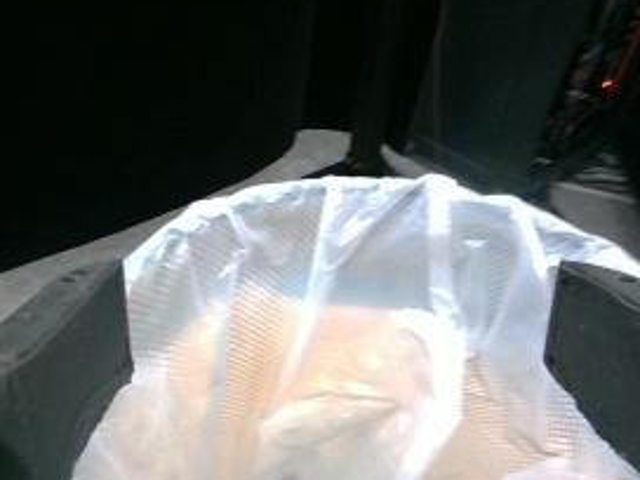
(1) Is it the point at (638, 201) or the point at (180, 380) that's farther from the camera?
Solution: The point at (638, 201).
(2) What distance separates the point at (511, 309) from the camera? No need to be exact.
Solution: 24cm.
(3) quick q: the point at (380, 325) under 47cm from the cam? (yes/no)
Solution: Yes.
(4) dist the point at (434, 60) to the point at (180, 380)? No need to be exact.
Solution: 156cm.
(5) What's the distance to the point at (424, 358) from the camera position? No need to be exact.
Solution: 27cm.
(6) Determine whether the point at (434, 60) or the point at (184, 314) is closer to the camera.
Solution: The point at (184, 314).
